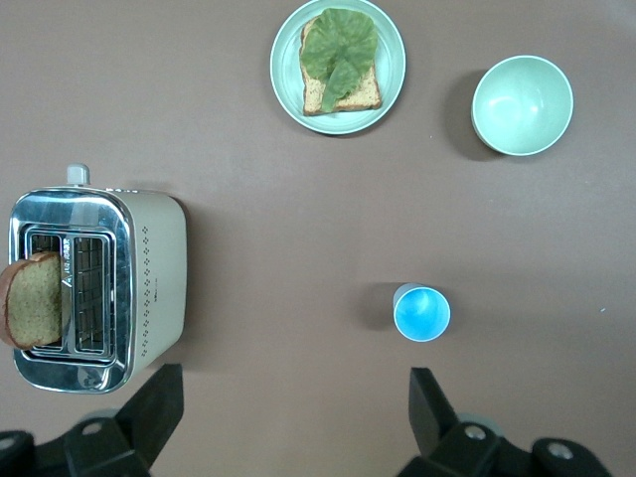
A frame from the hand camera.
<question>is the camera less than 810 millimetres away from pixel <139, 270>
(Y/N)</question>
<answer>Y</answer>
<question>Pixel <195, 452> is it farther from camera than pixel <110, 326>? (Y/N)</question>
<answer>Y</answer>
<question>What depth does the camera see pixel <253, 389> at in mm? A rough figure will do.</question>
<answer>643</answer>
